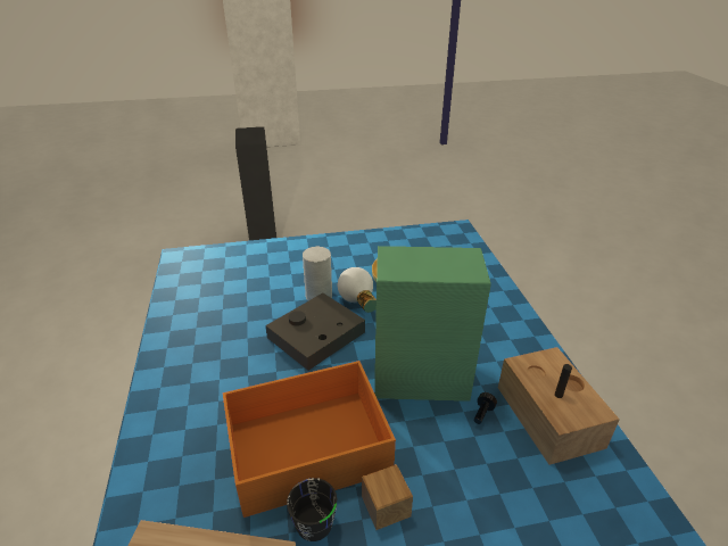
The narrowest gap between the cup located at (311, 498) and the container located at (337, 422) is 0.2 inches.
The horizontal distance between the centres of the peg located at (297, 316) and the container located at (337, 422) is 8.2 inches.
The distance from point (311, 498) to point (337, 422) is 4.4 inches.
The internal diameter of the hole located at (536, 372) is 0.9 inches.
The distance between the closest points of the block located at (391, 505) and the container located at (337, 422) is 0.6 inches.
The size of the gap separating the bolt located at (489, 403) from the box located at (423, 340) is 0.4 inches.
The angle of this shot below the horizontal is 35°.
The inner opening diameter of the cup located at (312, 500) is 1.8 inches.
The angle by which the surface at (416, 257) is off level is 0°.
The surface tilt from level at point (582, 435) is 89°.
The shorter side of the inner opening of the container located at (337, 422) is 4.7 inches.
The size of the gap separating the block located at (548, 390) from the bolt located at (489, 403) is 0.8 inches.
